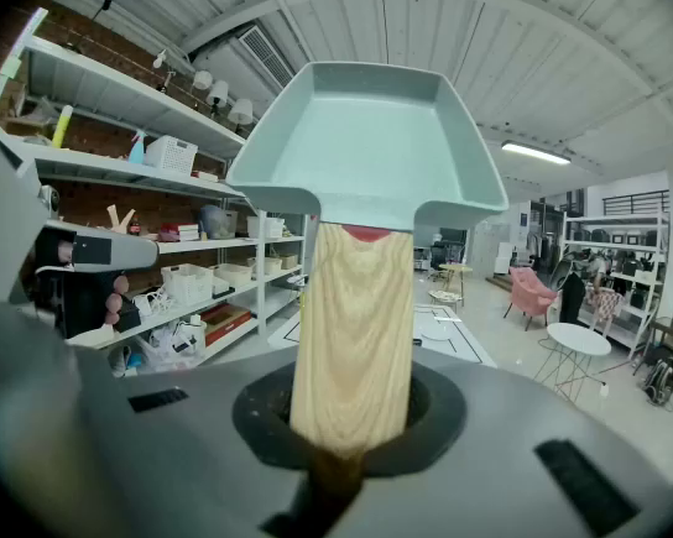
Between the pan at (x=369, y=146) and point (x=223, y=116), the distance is 255 centimeters.
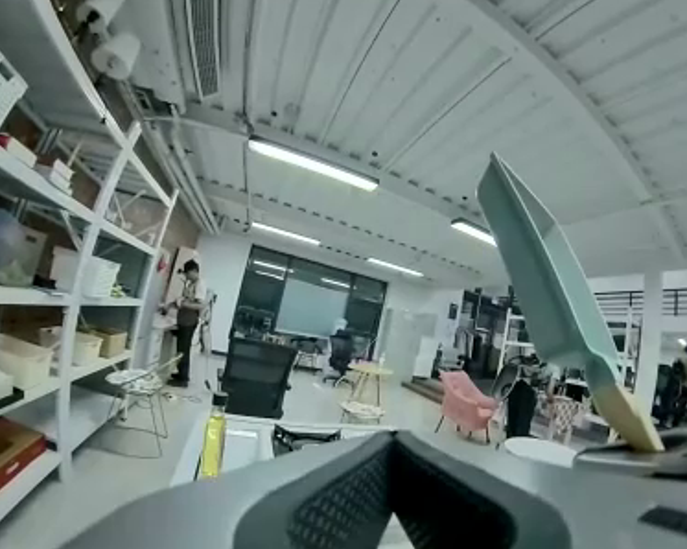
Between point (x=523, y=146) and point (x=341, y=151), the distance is 178 centimeters.
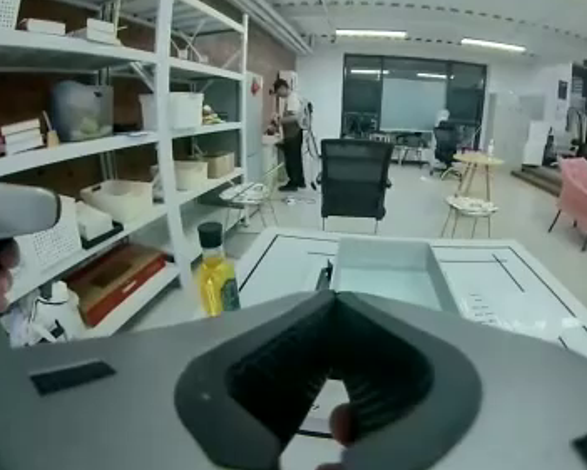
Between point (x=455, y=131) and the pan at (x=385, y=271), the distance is 482 centimeters.
